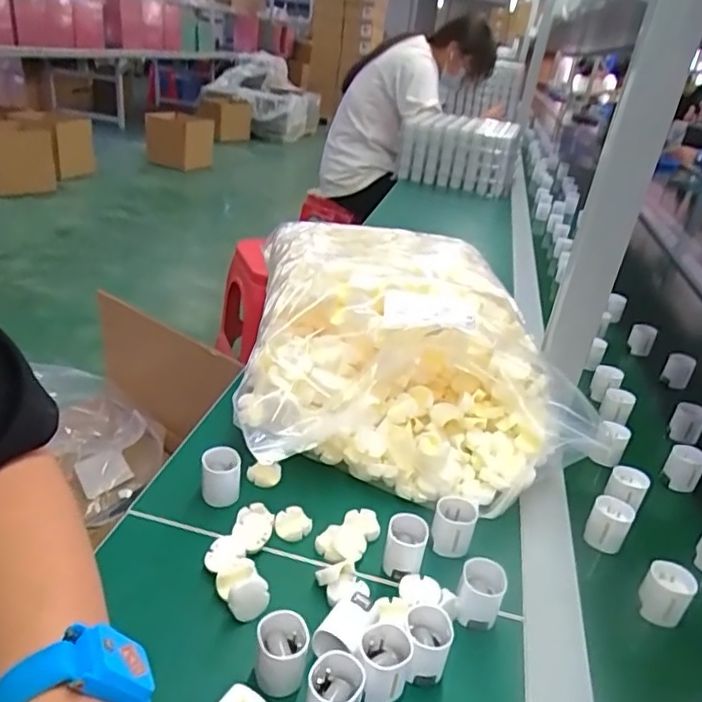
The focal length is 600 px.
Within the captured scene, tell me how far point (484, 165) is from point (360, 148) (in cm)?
68.6

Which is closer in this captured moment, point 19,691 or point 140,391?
point 19,691

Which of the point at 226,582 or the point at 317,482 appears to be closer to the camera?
the point at 226,582

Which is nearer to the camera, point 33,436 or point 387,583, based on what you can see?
point 33,436

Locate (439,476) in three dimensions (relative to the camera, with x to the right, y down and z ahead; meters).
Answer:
(0.071, 0.100, 0.478)

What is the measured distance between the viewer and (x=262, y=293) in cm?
163.9

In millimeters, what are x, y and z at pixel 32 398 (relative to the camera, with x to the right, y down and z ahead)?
(-176, 26, 330)

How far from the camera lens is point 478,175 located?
5.021 feet

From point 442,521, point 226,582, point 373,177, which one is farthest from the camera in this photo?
point 373,177

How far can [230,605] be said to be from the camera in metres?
0.375

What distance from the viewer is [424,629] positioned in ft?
1.214

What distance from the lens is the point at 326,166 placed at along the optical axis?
2237mm

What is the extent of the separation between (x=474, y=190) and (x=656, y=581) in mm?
1278

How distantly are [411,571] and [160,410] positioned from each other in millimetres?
795

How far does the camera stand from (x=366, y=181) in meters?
2.097

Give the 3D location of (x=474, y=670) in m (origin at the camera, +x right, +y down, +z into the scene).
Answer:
(0.078, 0.201, 0.375)

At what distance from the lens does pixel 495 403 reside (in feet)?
1.827

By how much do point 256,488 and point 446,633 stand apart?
19.0cm

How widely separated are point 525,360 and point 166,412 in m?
0.753

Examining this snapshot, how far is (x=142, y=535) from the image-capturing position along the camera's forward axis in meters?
0.433

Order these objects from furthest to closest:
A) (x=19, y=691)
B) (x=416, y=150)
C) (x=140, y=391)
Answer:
1. (x=416, y=150)
2. (x=140, y=391)
3. (x=19, y=691)

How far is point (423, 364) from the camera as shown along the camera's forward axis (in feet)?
1.816

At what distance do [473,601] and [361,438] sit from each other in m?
0.155
